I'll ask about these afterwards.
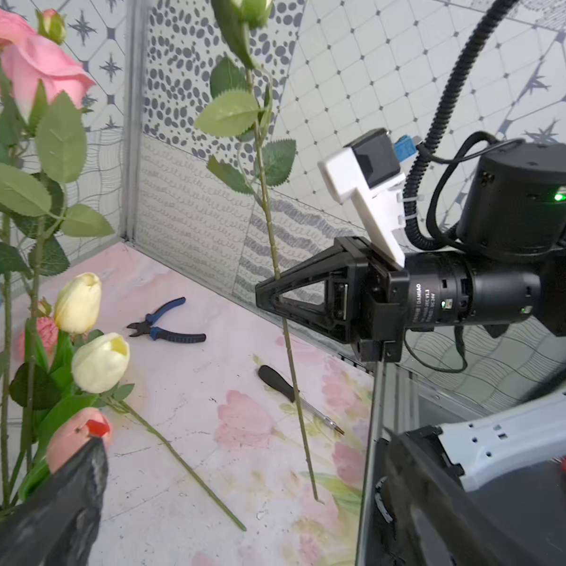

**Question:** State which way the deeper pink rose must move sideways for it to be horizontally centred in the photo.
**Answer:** right

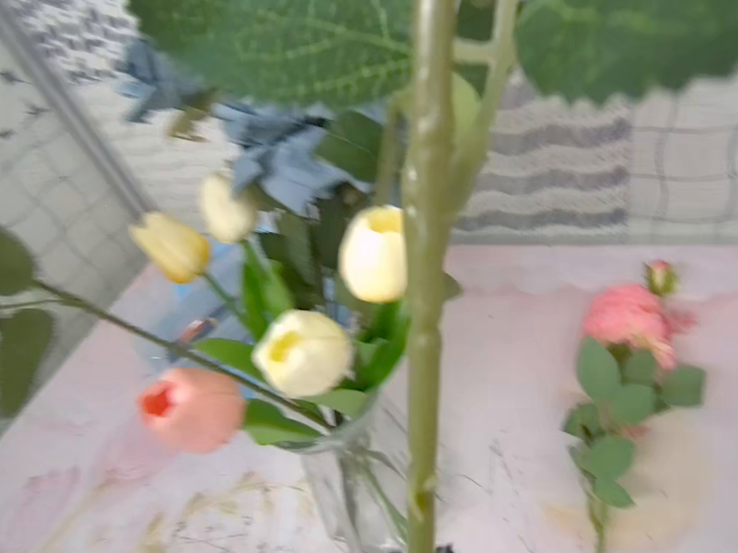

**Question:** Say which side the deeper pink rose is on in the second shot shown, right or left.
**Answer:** right

